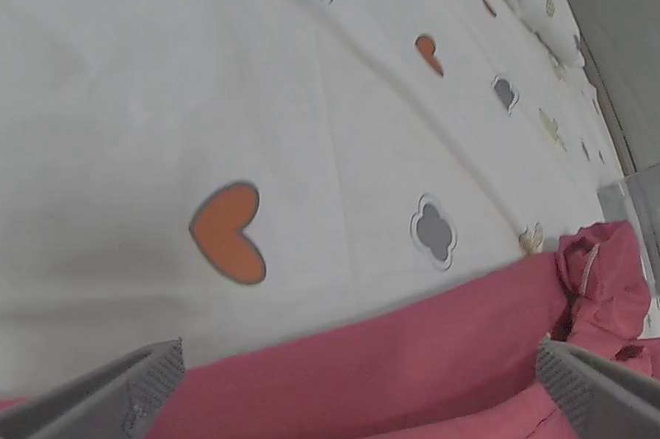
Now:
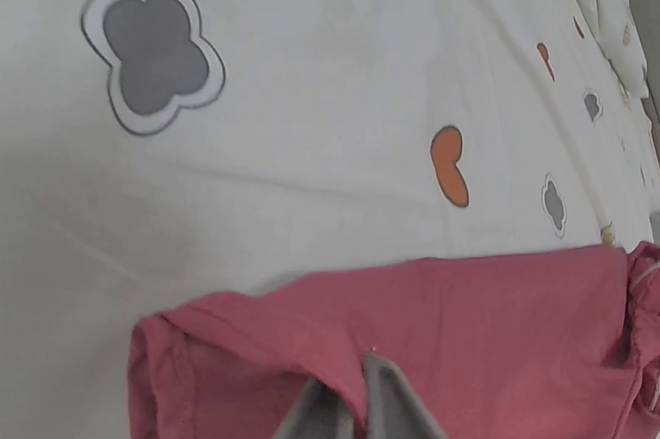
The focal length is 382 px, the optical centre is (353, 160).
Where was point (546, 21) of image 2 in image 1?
[436, 9]
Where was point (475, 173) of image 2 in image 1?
[272, 236]
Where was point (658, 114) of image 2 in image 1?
[603, 80]
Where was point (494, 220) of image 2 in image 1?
[314, 285]
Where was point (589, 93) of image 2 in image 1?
[499, 79]
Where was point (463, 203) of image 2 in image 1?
[255, 278]
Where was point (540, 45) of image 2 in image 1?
[422, 38]
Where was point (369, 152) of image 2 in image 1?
[86, 254]
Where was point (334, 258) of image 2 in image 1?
[42, 388]
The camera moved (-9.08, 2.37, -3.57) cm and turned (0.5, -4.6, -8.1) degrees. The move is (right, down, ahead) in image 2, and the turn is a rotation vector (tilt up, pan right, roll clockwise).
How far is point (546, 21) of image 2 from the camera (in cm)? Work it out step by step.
In image 1: (436, 9)
Lens distortion: too large to triangulate
Depth by eye ≈ 41.1 cm
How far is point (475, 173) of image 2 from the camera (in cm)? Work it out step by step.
In image 1: (272, 236)
Lens distortion: small
Corrected for the turn = (272, 236) rotated by (-0.5, 4.6, 8.1) degrees = (293, 228)
Shift in x = 293 − 475 = -182 px
Pixels from centre = 293 − 353 = -60 px
Depth = (focal length × move right − pixels from centre × move ahead) / shift = (382 × (-9.08) − (-60) × (-3.57)) / (-182) = (-3468.56 − 214.2) / (-182) = -3682.76 / (-182) = 20.2 cm
